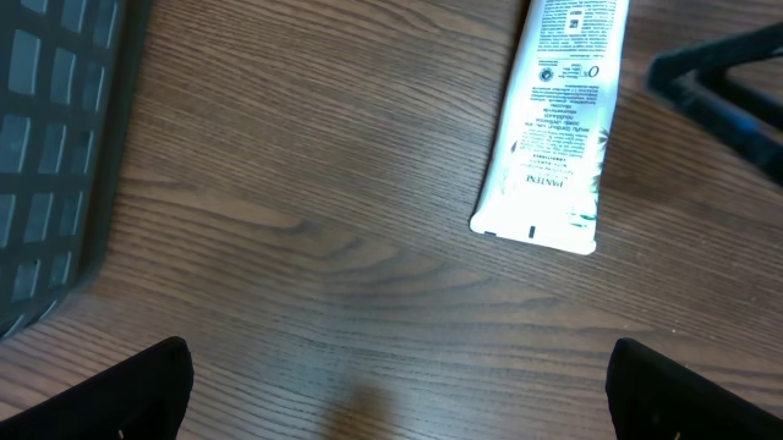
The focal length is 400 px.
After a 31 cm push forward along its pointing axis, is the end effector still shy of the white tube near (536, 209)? no
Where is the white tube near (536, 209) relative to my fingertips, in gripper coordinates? 8.7 cm to the right / 2.7 cm down / 14.8 cm forward
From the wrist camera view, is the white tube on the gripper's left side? no
